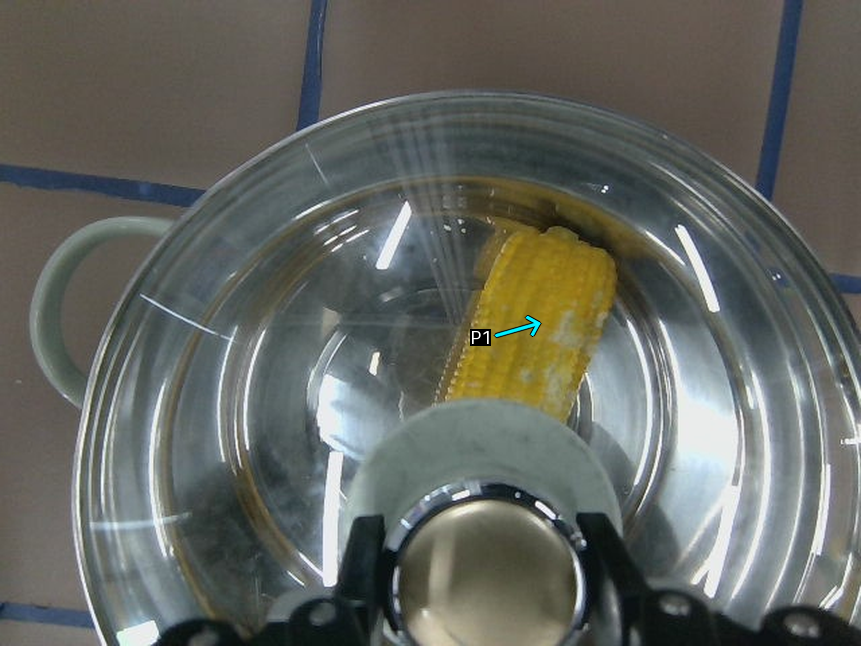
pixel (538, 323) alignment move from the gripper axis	right: 2.8 cm; up: 5.1 cm
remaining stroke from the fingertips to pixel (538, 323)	8.6 cm
